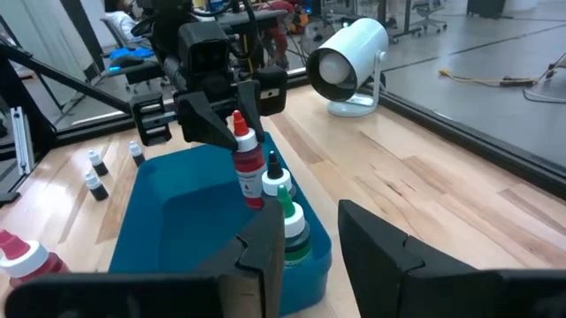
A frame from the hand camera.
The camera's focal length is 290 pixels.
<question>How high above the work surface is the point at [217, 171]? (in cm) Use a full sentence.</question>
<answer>Measured up from the work surface, the point at [217, 171] is at 2.3 cm.</answer>
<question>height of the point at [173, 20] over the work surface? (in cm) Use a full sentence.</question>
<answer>The point at [173, 20] is 23.2 cm above the work surface.</answer>
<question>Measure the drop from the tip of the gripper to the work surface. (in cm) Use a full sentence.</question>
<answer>To bring its tips level with the work surface, the hand must descend 18.2 cm.</answer>
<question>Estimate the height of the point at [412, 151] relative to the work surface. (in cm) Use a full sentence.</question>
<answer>The point at [412, 151] is 0.0 cm above the work surface.</answer>
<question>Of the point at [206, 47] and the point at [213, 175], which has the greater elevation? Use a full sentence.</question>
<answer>Of the point at [206, 47] and the point at [213, 175], the point at [206, 47] is higher.</answer>
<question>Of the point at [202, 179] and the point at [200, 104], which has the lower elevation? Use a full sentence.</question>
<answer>The one that's lower is the point at [202, 179].</answer>
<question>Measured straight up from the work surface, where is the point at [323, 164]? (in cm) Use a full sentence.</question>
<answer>The point at [323, 164] is 0.0 cm above the work surface.</answer>
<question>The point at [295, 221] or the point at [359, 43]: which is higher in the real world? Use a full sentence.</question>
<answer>The one that's higher is the point at [359, 43].</answer>
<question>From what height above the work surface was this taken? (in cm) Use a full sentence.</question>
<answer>The lens's height over the work surface is 25.8 cm.</answer>
